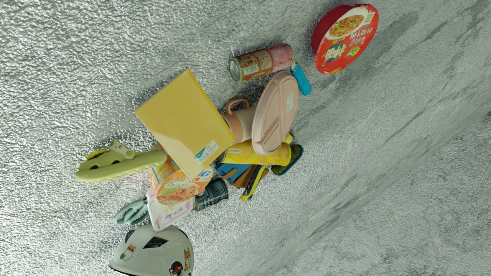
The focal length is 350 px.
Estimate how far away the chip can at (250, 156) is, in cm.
100.4
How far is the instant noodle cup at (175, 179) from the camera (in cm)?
86.5
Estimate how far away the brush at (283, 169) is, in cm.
126.2
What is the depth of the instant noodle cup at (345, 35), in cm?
87.0
